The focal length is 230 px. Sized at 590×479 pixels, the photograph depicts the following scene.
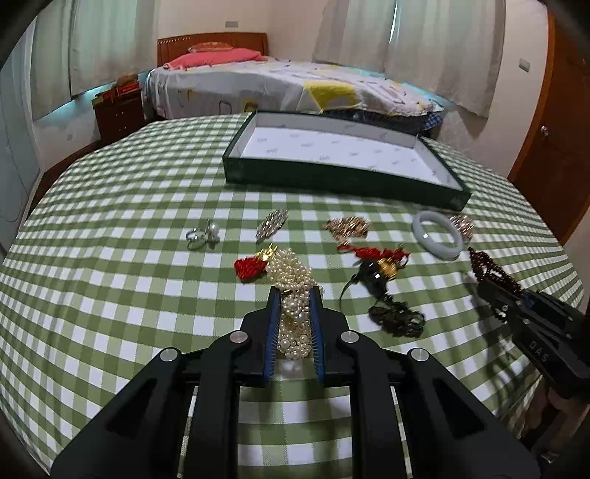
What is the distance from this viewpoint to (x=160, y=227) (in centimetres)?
19.5

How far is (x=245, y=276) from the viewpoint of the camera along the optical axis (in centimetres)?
16.4

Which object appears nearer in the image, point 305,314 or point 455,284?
point 305,314

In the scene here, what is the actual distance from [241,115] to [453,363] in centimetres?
52.7

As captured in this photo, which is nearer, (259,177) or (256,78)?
(259,177)

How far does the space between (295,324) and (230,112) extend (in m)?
0.86

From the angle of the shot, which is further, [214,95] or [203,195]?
[214,95]

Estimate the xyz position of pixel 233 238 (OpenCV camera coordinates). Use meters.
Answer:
(-0.054, 0.001, 0.195)

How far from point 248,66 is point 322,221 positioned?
56.21 inches

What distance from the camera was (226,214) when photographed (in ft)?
0.70

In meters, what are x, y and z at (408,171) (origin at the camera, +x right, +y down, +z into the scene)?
(0.183, -0.108, 0.324)

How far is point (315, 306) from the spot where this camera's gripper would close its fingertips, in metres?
0.03

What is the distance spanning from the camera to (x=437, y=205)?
0.26 m

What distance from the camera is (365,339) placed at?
0.08 metres

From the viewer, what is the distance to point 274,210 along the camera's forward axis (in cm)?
22.4

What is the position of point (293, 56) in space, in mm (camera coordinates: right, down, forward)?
(-24, -2024, 1945)

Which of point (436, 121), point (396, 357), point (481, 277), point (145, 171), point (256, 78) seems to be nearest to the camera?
point (396, 357)

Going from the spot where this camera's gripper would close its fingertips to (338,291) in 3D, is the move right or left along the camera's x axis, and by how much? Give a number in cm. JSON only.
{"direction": "right", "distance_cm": 3.3}

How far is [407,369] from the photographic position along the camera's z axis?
0.199ft

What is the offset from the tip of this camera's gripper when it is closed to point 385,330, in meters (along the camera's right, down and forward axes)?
(0.066, 0.033, 0.015)

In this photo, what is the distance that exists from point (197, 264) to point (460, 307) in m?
0.23

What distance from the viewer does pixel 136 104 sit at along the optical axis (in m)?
1.34

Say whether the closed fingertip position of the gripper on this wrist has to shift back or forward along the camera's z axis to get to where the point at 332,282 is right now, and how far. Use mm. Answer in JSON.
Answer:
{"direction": "forward", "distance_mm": 42}

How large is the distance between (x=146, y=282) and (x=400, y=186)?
0.28 m

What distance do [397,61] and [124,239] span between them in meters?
2.00

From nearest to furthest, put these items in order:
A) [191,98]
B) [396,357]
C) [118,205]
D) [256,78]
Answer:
1. [396,357]
2. [118,205]
3. [256,78]
4. [191,98]

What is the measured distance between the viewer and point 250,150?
31.2cm
